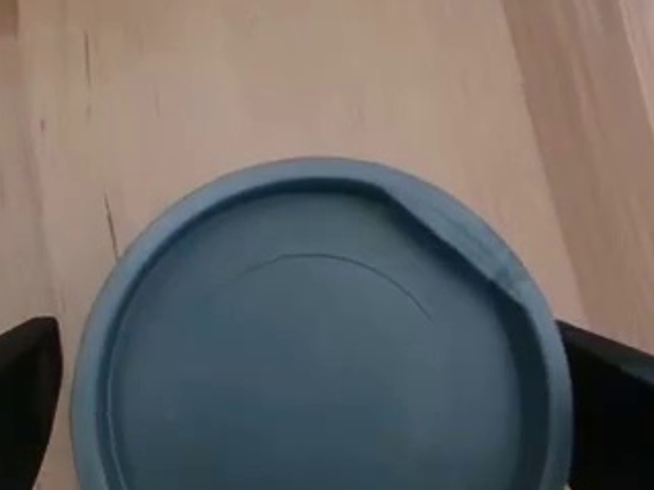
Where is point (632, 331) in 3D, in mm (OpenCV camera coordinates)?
(66, 19, 156)

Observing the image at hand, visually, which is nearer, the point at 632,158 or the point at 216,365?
the point at 216,365

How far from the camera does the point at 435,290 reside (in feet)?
0.290

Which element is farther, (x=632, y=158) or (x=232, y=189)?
(x=632, y=158)

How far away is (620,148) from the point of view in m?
0.161

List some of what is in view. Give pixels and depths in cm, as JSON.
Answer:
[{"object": "blue-grey-topped can", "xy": [318, 376], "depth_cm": 8.4}]

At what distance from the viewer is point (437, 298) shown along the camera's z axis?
0.289 ft

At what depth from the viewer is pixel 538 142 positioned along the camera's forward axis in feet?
0.518

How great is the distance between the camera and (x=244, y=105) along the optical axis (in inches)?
5.77

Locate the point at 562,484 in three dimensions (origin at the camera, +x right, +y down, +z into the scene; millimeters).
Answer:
(29, 30, 88)

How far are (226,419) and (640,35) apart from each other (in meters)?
0.140

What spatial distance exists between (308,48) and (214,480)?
10.2 cm

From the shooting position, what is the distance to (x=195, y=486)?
0.265 ft

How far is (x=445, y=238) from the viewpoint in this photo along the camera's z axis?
8.7 cm

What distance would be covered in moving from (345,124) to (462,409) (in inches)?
3.16

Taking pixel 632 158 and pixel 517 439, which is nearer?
pixel 517 439

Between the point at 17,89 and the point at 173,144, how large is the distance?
0.037m

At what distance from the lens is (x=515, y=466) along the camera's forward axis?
88mm
